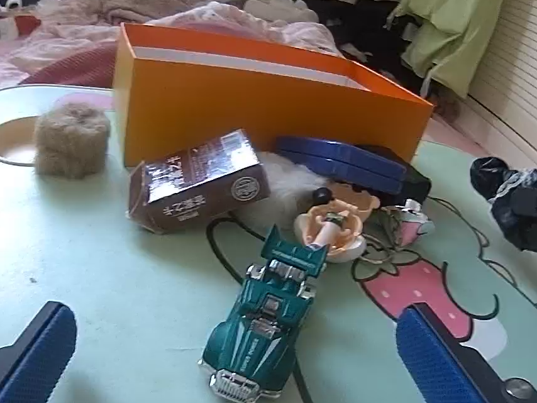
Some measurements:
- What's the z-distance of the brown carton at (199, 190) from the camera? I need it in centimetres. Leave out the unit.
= 17.1
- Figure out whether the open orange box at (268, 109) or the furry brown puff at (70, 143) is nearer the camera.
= furry brown puff
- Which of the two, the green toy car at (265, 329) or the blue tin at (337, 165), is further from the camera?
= blue tin
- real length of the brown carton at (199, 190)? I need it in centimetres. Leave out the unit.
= 6.4
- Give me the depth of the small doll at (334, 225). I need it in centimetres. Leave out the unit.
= 17.7
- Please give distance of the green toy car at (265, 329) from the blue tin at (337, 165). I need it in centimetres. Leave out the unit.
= 11.1
